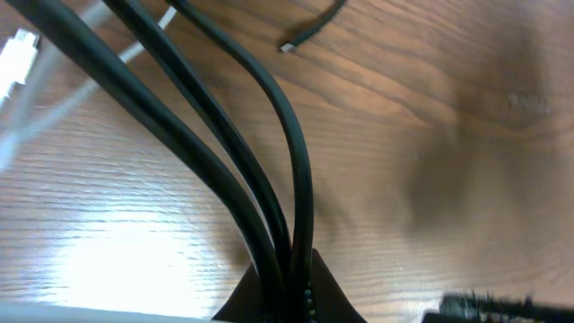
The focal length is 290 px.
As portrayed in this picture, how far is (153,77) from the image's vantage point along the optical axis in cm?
15.7

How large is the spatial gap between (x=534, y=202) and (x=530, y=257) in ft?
0.24

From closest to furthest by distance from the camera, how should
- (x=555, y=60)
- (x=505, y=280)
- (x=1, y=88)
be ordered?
1. (x=1, y=88)
2. (x=555, y=60)
3. (x=505, y=280)

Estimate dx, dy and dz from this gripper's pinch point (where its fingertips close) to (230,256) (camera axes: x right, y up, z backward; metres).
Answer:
(-0.038, -0.029, -0.098)

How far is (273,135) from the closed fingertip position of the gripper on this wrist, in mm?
110

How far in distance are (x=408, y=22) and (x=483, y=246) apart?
0.828 ft

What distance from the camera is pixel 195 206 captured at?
0.585 feet

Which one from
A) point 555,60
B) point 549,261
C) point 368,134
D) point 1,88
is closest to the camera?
point 1,88

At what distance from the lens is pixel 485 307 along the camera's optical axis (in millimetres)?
178

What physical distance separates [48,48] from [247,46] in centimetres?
9.9

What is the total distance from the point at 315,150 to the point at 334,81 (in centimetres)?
5.0

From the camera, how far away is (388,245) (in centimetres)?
25.5

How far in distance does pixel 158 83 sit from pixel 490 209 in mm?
340

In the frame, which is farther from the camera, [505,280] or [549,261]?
[549,261]

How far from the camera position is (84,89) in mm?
145

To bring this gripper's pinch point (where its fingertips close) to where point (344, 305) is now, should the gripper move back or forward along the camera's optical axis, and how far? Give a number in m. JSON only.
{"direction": "back", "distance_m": 0.034}

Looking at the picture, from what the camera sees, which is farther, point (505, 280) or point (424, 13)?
point (505, 280)

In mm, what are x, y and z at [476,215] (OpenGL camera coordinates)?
(197, -57, -303)

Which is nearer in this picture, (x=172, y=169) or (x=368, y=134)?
(x=172, y=169)

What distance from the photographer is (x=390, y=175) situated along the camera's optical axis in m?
0.24

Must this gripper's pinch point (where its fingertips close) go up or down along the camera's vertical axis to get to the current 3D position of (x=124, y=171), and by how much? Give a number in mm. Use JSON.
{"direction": "up", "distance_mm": 28}

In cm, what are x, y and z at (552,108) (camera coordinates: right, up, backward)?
(30.4, 6.2, -33.3)

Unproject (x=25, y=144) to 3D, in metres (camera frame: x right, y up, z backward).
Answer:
(-0.127, 0.009, -0.139)

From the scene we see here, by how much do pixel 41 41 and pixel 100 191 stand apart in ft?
0.25

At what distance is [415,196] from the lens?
25.9 centimetres

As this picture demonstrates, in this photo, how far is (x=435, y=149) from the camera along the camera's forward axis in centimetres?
26.1

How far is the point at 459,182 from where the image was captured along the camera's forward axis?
0.927ft
